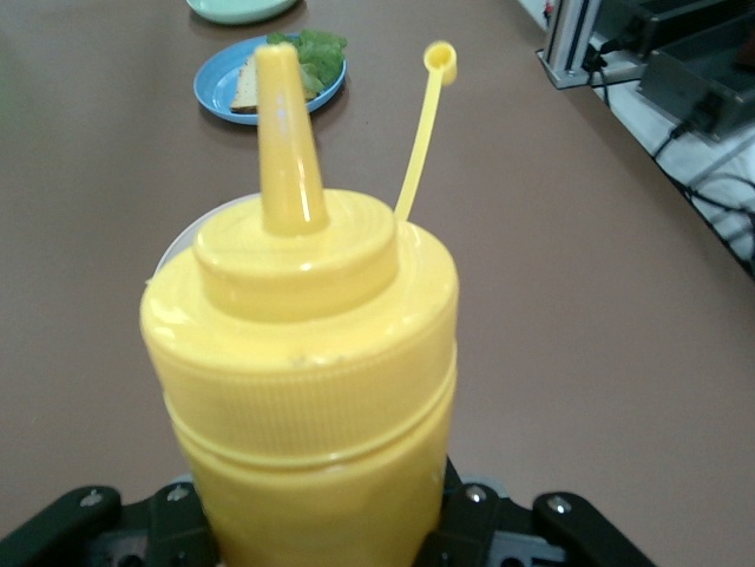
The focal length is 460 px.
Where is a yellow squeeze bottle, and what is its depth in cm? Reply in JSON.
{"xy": [300, 331], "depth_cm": 6.7}
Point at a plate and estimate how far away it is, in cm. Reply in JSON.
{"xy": [216, 79], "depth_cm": 60.5}
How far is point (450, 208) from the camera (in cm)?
45.9
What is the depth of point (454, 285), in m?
0.08
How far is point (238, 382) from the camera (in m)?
0.06
